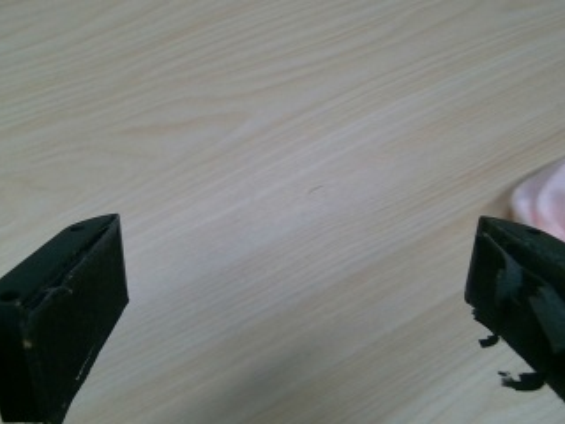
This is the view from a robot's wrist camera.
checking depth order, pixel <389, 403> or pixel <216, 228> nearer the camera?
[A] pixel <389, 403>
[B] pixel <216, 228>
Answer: [A] pixel <389, 403>
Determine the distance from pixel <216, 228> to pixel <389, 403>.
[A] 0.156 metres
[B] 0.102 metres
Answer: [B] 0.102 metres
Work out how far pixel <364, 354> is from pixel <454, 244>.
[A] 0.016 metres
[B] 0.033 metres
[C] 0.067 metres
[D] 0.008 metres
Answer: [C] 0.067 metres
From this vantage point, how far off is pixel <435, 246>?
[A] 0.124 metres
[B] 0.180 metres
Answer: [B] 0.180 metres
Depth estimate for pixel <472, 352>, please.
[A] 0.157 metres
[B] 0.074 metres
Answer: [A] 0.157 metres
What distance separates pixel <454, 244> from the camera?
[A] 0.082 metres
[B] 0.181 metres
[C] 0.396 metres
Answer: [B] 0.181 metres
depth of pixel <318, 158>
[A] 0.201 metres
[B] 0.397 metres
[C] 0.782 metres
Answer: [A] 0.201 metres
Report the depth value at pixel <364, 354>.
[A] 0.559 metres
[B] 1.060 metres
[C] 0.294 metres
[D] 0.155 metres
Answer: [D] 0.155 metres
